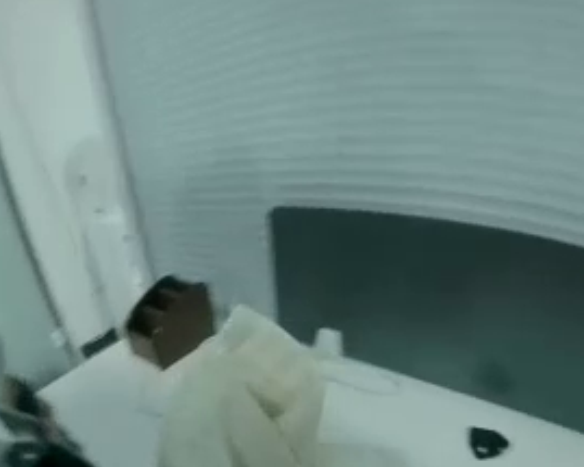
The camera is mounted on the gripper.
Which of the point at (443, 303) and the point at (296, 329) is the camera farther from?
The point at (296, 329)

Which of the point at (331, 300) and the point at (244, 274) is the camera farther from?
The point at (244, 274)

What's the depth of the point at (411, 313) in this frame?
Roughly 0.477 m

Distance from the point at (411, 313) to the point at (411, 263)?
Roughly 0.075 m

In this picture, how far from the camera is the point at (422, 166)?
Roughly 0.465 m

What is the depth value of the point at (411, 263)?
Roughly 0.462 m

